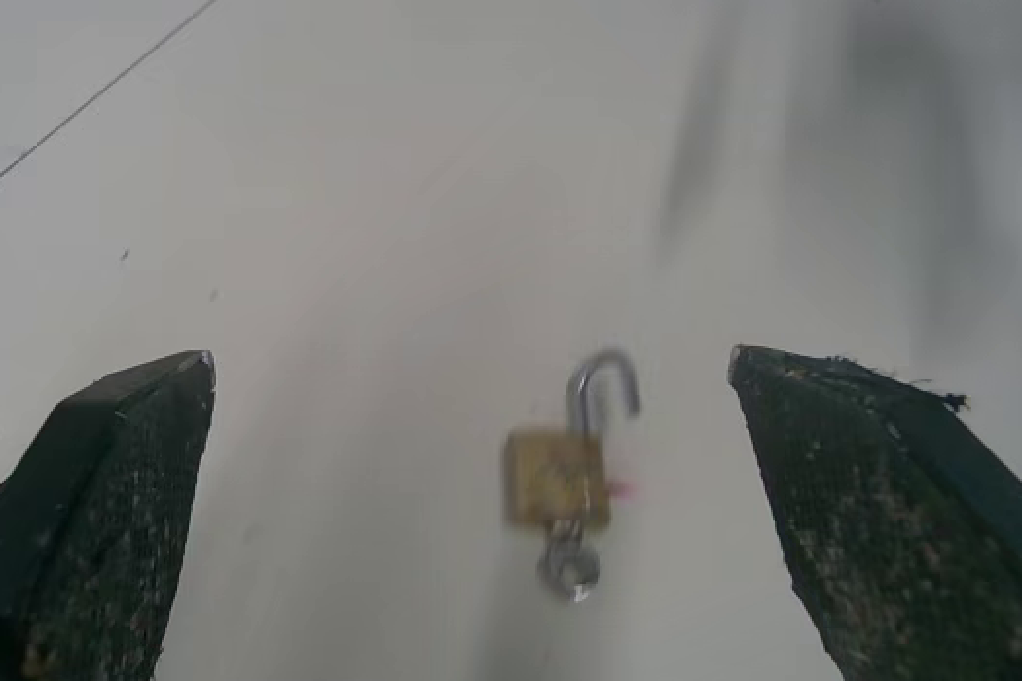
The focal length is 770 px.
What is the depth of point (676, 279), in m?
0.235
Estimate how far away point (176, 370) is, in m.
0.090
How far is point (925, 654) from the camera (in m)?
0.066
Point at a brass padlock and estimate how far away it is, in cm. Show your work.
Pixel: (555, 467)
Edges: (506, 454), (605, 477)
Span in the image = √((605 - 506)² + (477 - 454)²) = 102 px
True span ≈ 2.5 cm
Distance = focal length · true span / span in the image = 770 · 2.5 / 102 = 18.9 cm
